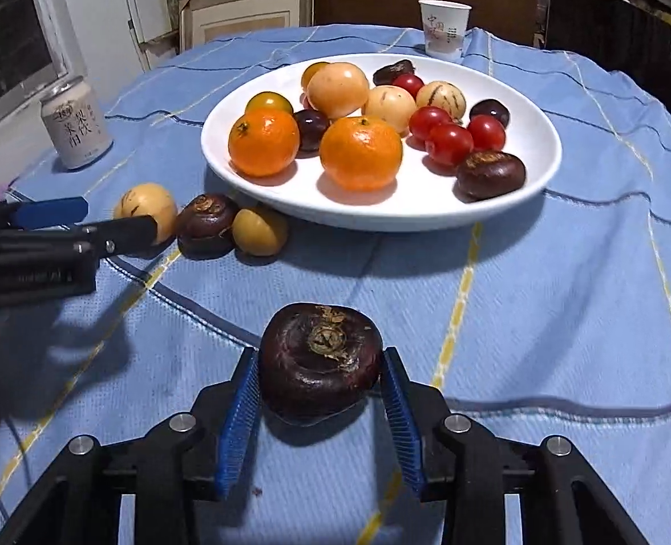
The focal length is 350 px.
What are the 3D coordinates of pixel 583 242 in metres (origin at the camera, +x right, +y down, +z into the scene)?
(0.154, -0.018, 0.178)

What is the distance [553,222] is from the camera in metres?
0.19

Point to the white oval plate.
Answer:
(541,164)

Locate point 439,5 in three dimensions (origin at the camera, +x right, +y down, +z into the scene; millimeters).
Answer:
(141, -351, 350)

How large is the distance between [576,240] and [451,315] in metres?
0.11

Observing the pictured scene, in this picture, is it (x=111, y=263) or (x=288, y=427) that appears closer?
(x=288, y=427)

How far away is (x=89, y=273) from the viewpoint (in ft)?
0.35

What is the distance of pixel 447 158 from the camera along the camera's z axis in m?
0.20

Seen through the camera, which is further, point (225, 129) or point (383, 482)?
point (225, 129)

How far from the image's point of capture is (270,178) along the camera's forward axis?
0.707 feet

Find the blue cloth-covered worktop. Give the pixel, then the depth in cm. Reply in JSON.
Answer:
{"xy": [575, 291], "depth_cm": 15.5}

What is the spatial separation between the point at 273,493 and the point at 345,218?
118 mm

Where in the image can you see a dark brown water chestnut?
(320, 360)

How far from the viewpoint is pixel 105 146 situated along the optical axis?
29.9 centimetres

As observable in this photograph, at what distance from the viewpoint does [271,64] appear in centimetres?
42.1

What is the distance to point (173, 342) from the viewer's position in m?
0.15

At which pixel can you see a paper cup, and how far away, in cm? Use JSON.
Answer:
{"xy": [444, 28], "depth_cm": 37.6}

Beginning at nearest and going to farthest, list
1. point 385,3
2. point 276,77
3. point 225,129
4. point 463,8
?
point 225,129 → point 276,77 → point 463,8 → point 385,3

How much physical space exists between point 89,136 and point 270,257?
265mm

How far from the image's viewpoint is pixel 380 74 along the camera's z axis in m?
0.28

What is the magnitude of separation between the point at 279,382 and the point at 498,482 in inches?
2.74
